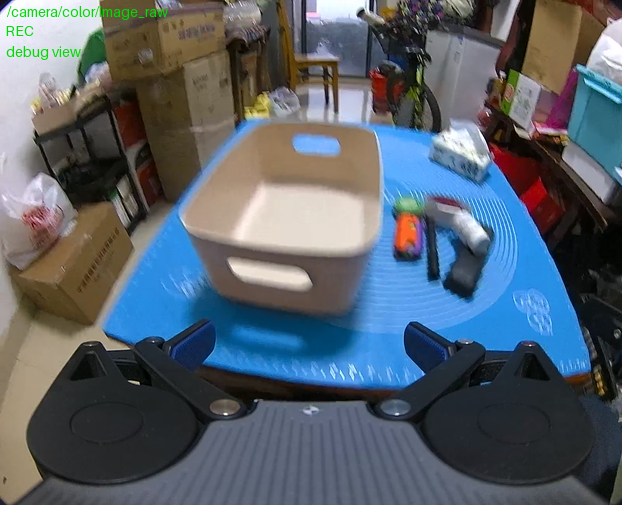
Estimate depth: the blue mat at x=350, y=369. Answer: 285 mm
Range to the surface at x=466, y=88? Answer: 1242 mm
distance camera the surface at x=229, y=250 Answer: 258 mm
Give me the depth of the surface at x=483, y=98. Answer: 1239 mm
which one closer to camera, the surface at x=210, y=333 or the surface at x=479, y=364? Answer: the surface at x=479, y=364
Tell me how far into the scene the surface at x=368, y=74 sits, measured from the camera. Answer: 2816 mm
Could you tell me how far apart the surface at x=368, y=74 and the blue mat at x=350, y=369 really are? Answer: 3386 mm
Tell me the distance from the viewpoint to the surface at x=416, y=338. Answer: 123 mm
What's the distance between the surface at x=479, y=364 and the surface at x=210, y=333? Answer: 112 mm
